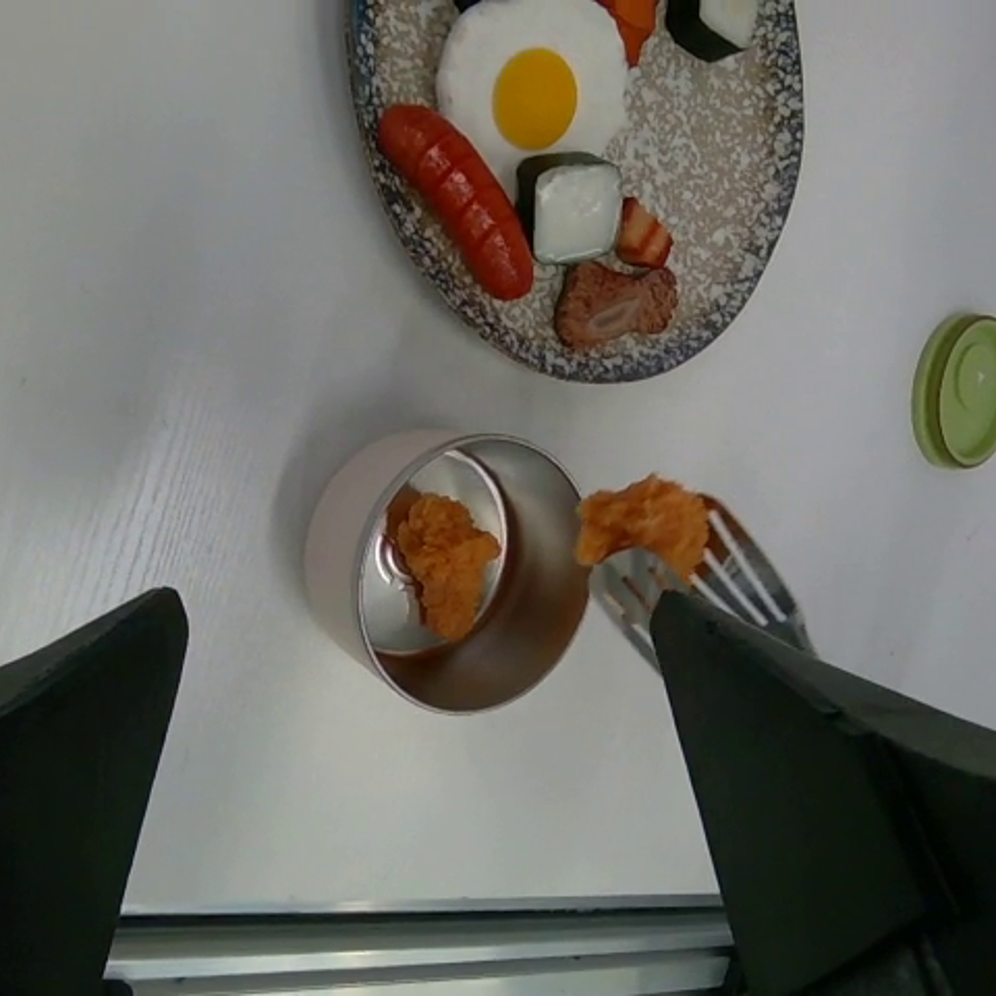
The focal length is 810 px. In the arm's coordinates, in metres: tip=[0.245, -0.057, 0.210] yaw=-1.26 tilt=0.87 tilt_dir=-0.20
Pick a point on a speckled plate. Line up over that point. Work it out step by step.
Speckled plate: at (706, 150)
Spot straight below the gripper: (174, 491)
Offset right in the image ≈ 0.276 m
Offset up in the image ≈ 0.170 m
Image right, in the arm's axes = (cos(yaw), sin(yaw)) = (cos(-1.26), sin(-1.26)) = (0.306, -0.952)
Image up, in the arm's axes = (-sin(yaw), cos(yaw)) = (0.952, 0.306)
Move = offset right × image right + offset up × image up = 0.276 × (0.306, -0.952) + 0.170 × (0.952, 0.306) = (0.246, -0.211) m
New position = tip + move = (0.245, -0.057) + (0.246, -0.211) = (0.491, -0.268) m
Length of the move = √(0.246² + (-0.211)²) = 0.324 m
Already lined up (within 0.02 m)? 0.324 ≥ 0.02, so no
